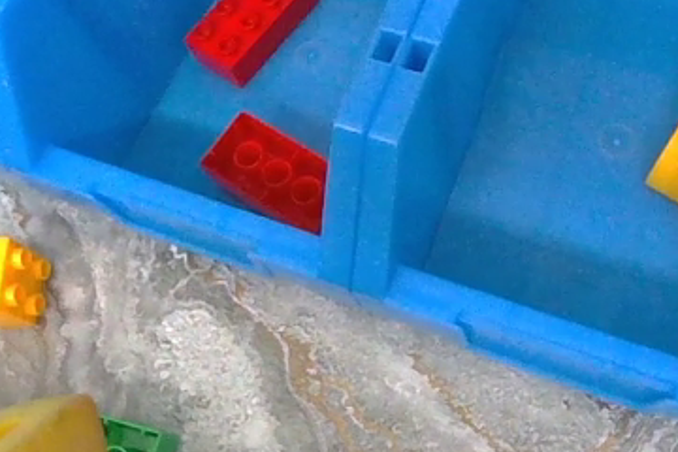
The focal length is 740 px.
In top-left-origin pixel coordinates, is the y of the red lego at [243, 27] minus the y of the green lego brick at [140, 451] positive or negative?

negative

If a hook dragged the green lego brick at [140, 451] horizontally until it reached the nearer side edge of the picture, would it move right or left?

left

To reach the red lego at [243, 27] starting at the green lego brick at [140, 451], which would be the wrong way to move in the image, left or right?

left

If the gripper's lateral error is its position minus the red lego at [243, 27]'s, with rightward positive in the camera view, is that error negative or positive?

positive

